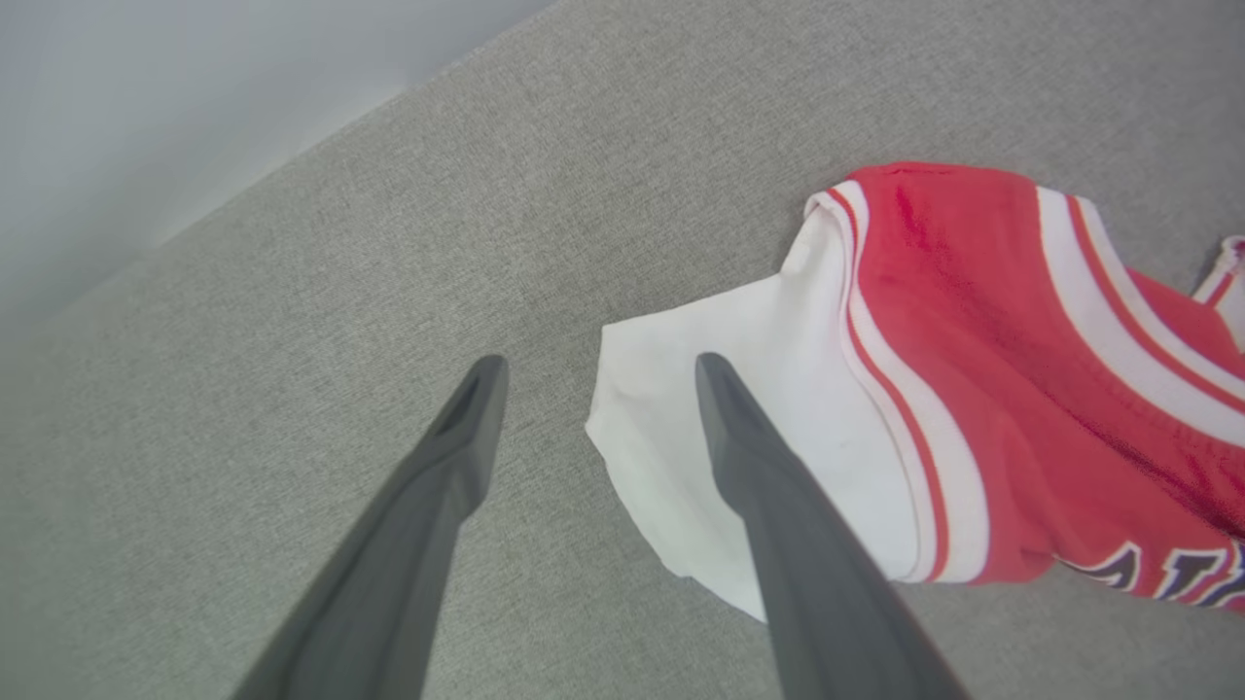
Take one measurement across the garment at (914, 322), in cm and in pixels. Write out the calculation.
Actual size ≈ 14.2 cm
Edge pixels: (912, 163), (919, 579)
Size in pixels = √((919 - 912)² + (579 - 163)²) = 416 px
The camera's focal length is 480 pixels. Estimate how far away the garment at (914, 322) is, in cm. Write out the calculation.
Distance = focal length · actual size / size in pixels = 480 · 14.2 / 416 = 16.4 cm
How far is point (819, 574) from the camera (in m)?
0.060
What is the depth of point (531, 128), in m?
0.198
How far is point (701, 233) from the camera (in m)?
0.182
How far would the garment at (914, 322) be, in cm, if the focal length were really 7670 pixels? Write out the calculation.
Distance = focal length · actual size / size in pixels = 7670 · 14.2 / 416 = 261.8 cm
